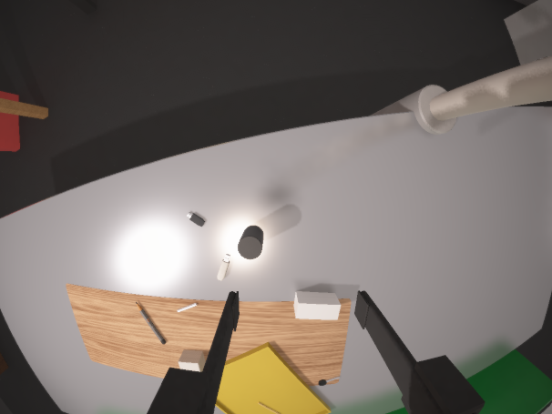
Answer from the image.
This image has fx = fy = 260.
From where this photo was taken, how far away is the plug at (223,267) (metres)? Roughly 0.412 m from the viewpoint.
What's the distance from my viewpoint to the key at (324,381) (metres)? Maybe 0.463 m.
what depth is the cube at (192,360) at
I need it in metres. Roughly 0.416 m from the viewpoint.
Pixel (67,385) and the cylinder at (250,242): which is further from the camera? The more distant is pixel (67,385).
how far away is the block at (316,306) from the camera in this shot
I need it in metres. Looks like 0.390 m.
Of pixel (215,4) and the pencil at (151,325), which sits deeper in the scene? I'd go with pixel (215,4).
